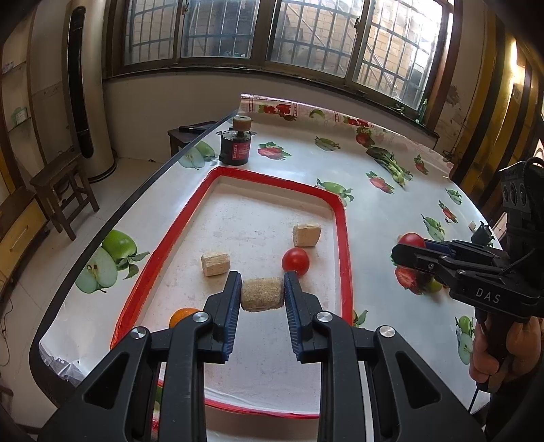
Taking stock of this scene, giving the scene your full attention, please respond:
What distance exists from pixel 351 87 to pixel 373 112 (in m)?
0.231

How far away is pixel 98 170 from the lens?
141.8 cm

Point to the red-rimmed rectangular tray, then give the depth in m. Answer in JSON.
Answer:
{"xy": [342, 238], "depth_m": 0.264}

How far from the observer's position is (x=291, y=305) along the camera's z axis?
0.092 metres

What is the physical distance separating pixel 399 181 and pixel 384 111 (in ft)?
3.313

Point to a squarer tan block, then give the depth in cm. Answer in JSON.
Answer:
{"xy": [307, 235], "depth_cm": 25.4}

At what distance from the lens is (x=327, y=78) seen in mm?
1137

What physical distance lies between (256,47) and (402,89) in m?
1.136

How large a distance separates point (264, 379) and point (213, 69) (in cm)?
157.4

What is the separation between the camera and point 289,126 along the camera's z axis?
598mm

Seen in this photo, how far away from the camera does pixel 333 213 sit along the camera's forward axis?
0.322 meters

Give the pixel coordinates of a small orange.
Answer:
(182,316)

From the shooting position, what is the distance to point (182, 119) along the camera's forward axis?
141.8 cm

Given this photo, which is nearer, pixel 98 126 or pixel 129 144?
pixel 98 126

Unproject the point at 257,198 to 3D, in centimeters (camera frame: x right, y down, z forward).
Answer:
(-0.5, -3.9, 32.7)

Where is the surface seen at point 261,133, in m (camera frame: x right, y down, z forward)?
(0.000, -0.245, 0.535)

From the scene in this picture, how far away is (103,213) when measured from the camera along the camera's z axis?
4.006ft

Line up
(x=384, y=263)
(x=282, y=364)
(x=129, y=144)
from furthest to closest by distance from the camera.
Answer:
(x=129, y=144) → (x=384, y=263) → (x=282, y=364)

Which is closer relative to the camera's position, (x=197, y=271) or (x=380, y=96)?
(x=197, y=271)

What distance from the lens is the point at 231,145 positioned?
1.197 ft
